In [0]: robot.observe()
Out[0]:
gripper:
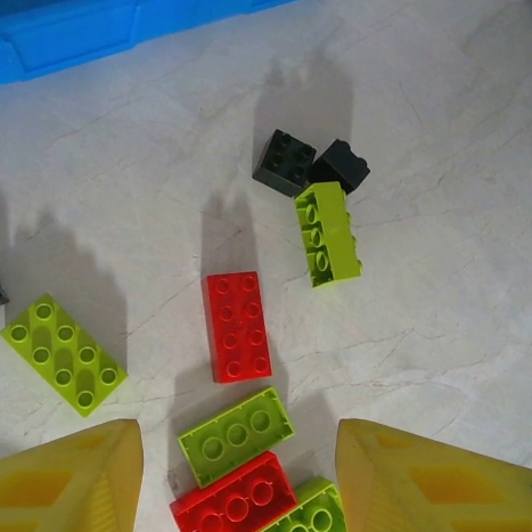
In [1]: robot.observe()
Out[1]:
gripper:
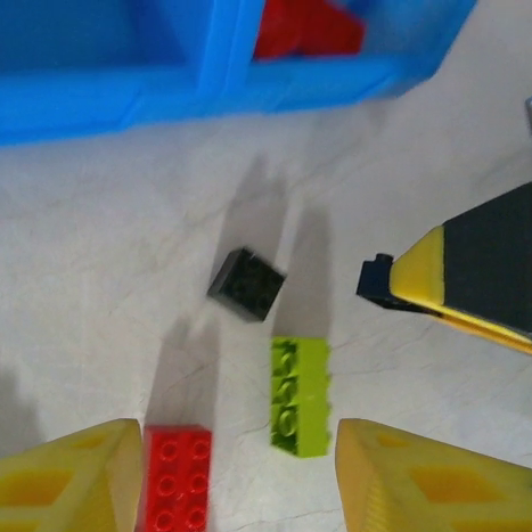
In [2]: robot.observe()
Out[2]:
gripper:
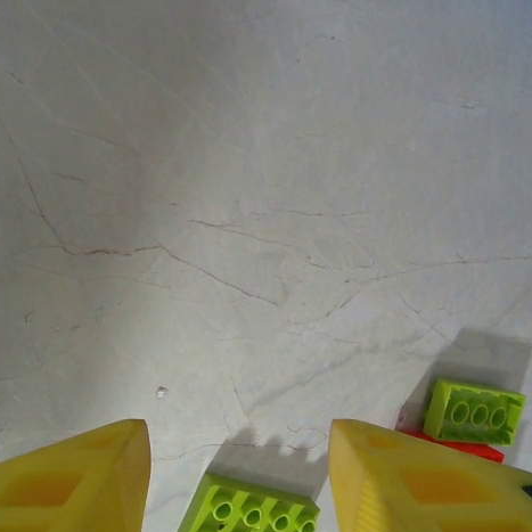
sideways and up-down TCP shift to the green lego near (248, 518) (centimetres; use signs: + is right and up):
+0.6, -11.3
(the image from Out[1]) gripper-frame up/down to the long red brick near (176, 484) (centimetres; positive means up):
-11.3
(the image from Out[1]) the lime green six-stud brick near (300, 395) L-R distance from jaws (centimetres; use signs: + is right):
+3.4
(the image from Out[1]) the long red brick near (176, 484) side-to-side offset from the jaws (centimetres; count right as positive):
-2.9
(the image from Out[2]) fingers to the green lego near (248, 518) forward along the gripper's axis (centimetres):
6.3
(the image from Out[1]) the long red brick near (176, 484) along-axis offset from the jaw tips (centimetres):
8.1
